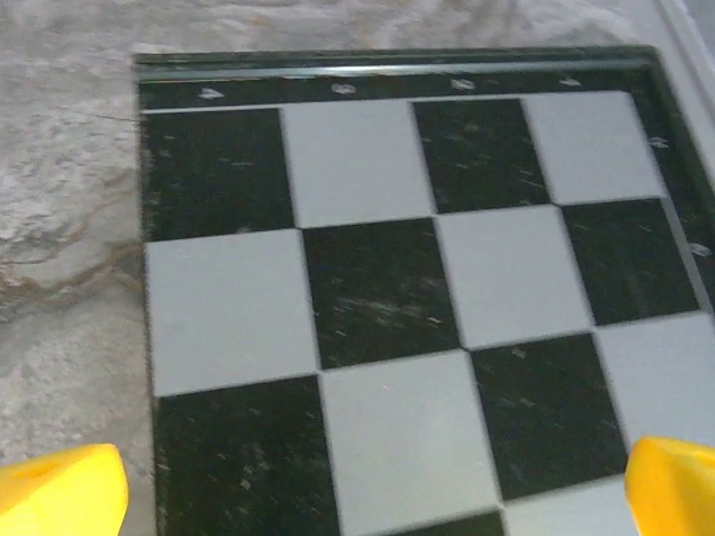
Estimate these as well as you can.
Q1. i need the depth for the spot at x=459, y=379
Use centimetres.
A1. Somewhere near 13.4 centimetres.

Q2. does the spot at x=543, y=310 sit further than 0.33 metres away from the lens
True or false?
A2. False

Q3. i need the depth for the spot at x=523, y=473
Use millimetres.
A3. Roughly 128 millimetres from the viewpoint.

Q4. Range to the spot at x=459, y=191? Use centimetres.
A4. Roughly 15.3 centimetres.

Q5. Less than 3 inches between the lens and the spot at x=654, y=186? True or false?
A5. False

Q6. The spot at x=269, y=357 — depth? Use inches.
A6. I'd estimate 5.1 inches.

